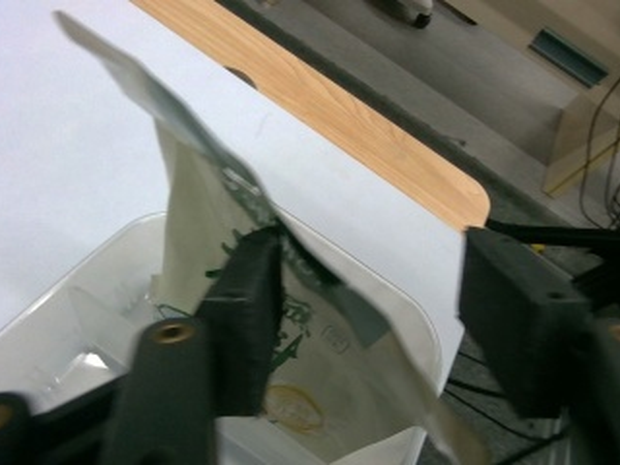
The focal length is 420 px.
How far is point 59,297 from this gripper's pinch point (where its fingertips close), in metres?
0.131

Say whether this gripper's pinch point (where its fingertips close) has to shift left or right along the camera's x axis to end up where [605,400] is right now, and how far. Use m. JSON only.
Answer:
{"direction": "right", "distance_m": 0.024}

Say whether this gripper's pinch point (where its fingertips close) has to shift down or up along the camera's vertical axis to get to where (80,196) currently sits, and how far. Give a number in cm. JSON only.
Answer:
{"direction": "up", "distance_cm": 2.7}

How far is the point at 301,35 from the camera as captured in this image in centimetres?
140.7

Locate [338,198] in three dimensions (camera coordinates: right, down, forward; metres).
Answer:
(0.021, -0.025, 0.305)

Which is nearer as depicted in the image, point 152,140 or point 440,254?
point 152,140

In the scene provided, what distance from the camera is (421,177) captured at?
1.216 feet

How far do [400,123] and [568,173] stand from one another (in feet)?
1.836

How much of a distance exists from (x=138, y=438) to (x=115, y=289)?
0.174 m

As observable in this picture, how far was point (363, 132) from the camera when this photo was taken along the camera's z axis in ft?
1.237

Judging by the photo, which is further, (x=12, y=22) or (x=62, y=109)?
(x=12, y=22)

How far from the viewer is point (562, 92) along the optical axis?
5.745ft

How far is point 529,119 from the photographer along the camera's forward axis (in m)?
1.563

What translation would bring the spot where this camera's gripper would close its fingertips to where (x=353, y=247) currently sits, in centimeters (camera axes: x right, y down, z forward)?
(1.4, 0.4, 17.6)

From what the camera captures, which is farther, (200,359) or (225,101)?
(225,101)

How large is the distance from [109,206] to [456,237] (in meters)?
0.242

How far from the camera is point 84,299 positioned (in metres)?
0.186

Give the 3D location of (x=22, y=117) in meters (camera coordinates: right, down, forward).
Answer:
(-0.174, -0.070, 0.265)

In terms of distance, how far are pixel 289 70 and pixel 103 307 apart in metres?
0.276

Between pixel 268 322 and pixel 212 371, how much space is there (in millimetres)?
22

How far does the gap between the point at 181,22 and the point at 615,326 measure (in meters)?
0.409

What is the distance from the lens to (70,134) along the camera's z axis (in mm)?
269

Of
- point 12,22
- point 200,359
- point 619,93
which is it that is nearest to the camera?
point 200,359

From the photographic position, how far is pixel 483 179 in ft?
4.305

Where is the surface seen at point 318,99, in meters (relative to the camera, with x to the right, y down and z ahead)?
(0.008, -0.120, 0.381)

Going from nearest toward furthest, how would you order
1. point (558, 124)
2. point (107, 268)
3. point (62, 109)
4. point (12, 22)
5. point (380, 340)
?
point (380, 340)
point (107, 268)
point (62, 109)
point (12, 22)
point (558, 124)

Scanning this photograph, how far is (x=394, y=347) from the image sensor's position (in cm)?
9.0
